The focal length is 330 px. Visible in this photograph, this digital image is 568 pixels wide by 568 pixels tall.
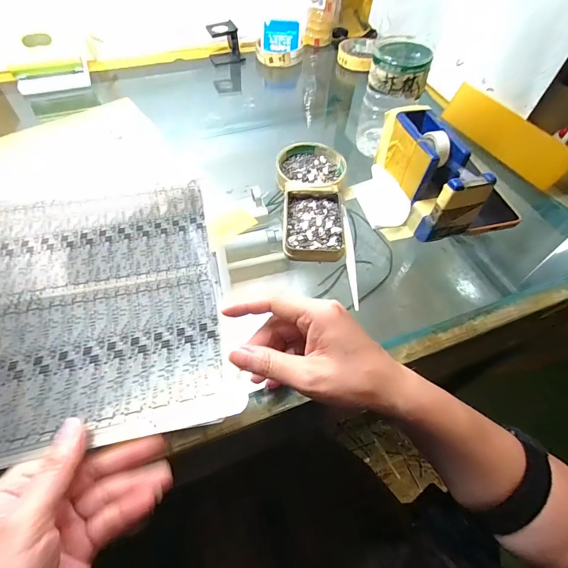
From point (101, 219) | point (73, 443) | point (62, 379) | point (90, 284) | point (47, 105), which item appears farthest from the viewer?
point (47, 105)

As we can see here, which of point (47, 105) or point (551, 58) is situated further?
point (47, 105)

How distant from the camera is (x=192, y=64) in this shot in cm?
61.9

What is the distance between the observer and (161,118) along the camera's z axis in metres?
0.680

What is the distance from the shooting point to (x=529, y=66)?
0.405 m

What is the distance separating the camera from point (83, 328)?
283 millimetres

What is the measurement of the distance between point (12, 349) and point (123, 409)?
119 millimetres

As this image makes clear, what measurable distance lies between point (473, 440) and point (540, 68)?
43.2 centimetres

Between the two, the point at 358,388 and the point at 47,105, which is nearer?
the point at 358,388

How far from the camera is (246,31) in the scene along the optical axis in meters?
0.642

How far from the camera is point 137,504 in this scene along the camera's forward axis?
19.9 cm

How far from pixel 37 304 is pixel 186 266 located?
13.3 cm

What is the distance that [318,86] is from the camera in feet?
2.318

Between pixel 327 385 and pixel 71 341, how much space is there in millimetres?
212

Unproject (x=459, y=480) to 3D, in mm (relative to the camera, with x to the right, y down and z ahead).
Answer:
(132, 148, 252)

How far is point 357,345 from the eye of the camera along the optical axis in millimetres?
230

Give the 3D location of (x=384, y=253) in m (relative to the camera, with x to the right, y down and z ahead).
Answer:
(0.170, -0.051, 0.564)

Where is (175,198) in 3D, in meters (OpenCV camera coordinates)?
(-0.124, -0.097, 0.380)

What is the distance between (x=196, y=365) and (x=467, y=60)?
1.845ft

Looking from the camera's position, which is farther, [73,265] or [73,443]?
[73,265]

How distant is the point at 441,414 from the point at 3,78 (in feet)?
2.429

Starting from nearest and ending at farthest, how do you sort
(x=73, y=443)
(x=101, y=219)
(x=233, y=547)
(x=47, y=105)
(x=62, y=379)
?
(x=73, y=443)
(x=62, y=379)
(x=101, y=219)
(x=233, y=547)
(x=47, y=105)

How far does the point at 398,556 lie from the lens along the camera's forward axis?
0.375m
